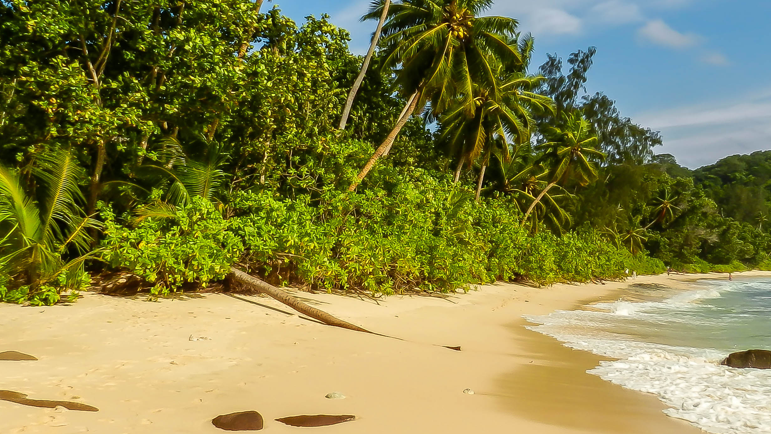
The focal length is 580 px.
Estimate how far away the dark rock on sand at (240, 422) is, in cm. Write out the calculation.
Endpoints: (211, 421), (263, 420)
True span ≈ 37.7 cm
Apparent span = sqrt((263 - 211)^2 + (421 - 420)^2) = 52 px
Distance = focal length * true span / apparent span = 580 * 37.7 / 52 = 420.5 cm
